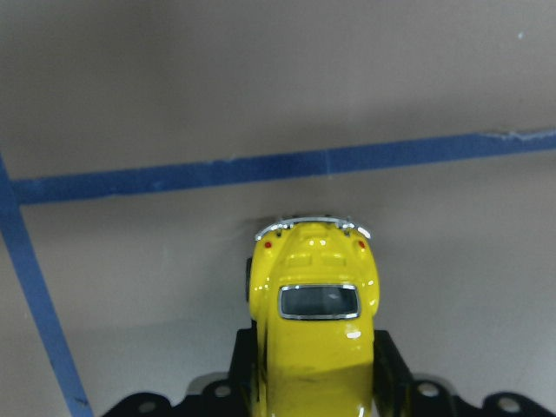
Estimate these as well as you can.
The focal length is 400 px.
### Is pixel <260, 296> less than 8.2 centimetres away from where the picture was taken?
No.

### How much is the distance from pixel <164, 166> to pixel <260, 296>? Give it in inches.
Around 2.5 inches.

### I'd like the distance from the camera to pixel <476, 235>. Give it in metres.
About 0.176 metres.

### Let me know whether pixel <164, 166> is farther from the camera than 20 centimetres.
No.

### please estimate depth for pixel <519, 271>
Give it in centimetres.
Looks like 18.4 centimetres.

